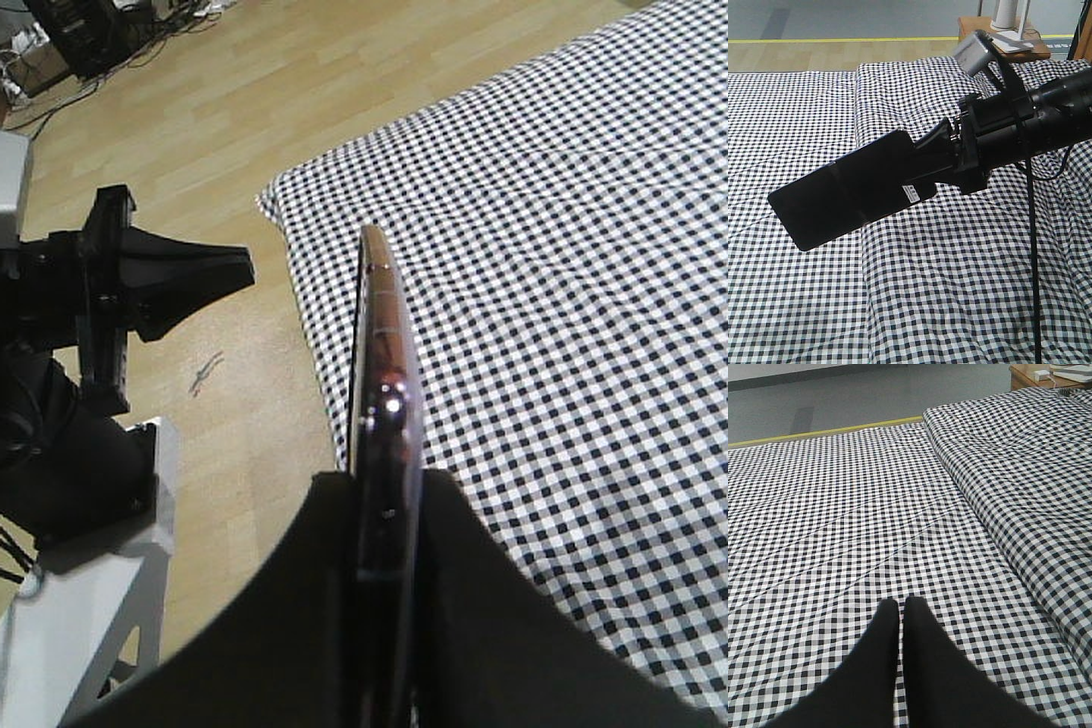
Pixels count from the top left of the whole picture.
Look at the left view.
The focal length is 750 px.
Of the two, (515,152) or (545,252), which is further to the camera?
(515,152)

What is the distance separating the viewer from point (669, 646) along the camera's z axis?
619 mm

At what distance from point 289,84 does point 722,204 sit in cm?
191.9

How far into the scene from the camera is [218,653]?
0.228ft

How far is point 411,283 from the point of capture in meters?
0.981

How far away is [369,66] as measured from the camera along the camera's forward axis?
2.380 m

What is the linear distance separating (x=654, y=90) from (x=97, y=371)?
3.104 ft

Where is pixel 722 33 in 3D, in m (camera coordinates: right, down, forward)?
(0.527, -0.486, 1.080)

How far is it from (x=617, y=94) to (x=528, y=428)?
0.583 metres

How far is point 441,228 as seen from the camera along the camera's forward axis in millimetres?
1031

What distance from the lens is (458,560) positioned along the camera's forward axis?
8.9 cm

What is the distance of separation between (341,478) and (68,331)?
35.0cm

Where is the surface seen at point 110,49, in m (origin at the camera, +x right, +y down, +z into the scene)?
(-1.067, -1.328, 3.162)

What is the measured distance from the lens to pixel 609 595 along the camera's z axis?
2.160ft

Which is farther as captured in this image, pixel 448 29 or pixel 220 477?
pixel 448 29

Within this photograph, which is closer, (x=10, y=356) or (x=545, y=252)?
(x=10, y=356)

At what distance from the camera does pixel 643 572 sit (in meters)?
0.660

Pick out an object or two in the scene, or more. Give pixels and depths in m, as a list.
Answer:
- phone (380, 366): 0.110 m
